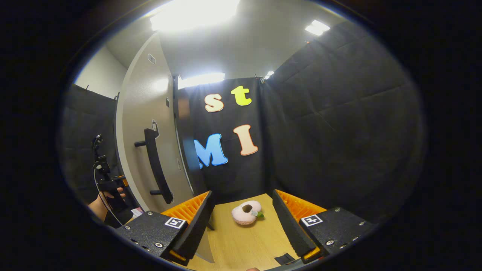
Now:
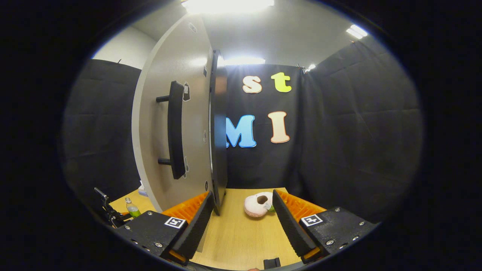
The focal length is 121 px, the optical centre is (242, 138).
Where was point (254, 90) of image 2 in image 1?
[217, 108]
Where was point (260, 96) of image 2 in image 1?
[223, 113]
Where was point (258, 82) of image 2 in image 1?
[219, 99]
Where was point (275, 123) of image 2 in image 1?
[241, 137]
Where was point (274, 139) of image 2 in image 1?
[243, 152]
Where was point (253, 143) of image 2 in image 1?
[225, 160]
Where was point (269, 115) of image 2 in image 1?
[235, 130]
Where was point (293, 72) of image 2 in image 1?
[251, 83]
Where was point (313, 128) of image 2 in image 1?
[278, 134]
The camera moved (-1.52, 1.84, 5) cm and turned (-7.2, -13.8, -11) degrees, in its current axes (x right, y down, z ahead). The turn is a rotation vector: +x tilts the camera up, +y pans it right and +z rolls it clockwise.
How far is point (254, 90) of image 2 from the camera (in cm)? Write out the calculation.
Same point in image 1: (217, 108)
Lens distortion: too large to triangulate
Estimated depth ≈ 105.0 cm
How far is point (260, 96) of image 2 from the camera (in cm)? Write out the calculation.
Same point in image 1: (223, 113)
Lens distortion: too large to triangulate
Estimated depth ≈ 103.9 cm
